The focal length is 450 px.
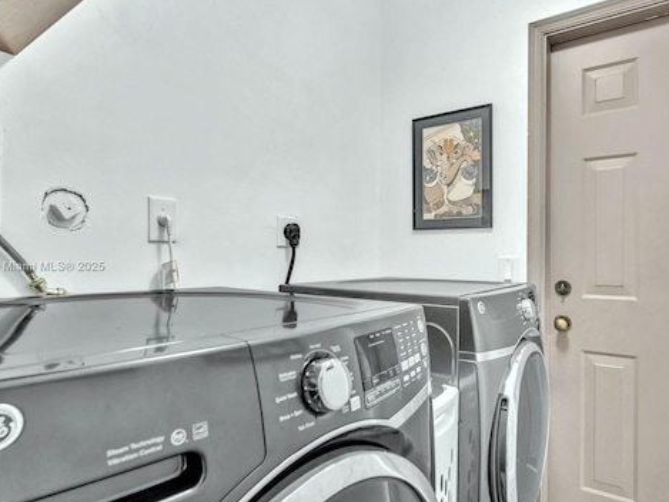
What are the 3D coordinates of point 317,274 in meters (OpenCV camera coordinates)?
(-0.06, 0.10, 1.78)

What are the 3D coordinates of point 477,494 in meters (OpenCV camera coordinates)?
(0.35, 0.60, 1.04)

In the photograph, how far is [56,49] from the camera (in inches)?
44.4

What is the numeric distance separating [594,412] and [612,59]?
1350mm

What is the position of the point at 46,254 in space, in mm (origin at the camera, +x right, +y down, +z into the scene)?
(-654, 11, 1094)

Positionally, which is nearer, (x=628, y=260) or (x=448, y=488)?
(x=448, y=488)

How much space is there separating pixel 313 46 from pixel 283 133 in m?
0.41

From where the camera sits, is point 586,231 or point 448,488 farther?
point 586,231

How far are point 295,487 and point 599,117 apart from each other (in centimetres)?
174

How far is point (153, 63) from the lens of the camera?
1.29 meters

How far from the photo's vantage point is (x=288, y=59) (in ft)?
5.51

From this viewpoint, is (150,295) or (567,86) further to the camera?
(567,86)

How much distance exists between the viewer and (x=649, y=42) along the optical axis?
1537 millimetres

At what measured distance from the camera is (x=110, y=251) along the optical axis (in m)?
1.20

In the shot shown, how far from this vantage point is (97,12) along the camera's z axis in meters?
1.19

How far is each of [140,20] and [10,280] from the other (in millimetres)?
740

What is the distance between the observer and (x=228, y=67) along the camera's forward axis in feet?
4.83

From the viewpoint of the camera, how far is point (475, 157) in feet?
5.98

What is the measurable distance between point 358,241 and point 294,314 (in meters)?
1.30

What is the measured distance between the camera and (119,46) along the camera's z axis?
1.23m

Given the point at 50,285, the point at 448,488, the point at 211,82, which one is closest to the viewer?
the point at 448,488

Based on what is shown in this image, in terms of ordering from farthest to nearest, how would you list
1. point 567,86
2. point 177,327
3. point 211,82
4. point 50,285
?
point 567,86 → point 211,82 → point 50,285 → point 177,327

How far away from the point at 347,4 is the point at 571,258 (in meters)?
1.43
